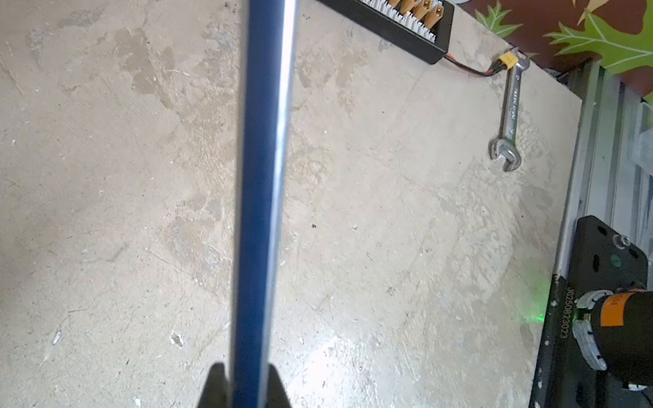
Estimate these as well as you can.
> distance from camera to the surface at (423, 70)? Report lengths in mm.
approximately 400 mm
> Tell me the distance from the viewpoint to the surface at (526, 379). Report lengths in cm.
approximately 34.8 cm
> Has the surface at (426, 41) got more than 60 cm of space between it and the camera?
no
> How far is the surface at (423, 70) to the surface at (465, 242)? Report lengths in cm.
approximately 16.1 cm
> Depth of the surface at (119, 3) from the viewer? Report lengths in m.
approximately 0.272 m
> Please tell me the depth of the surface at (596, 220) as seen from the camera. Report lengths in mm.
approximately 422 mm
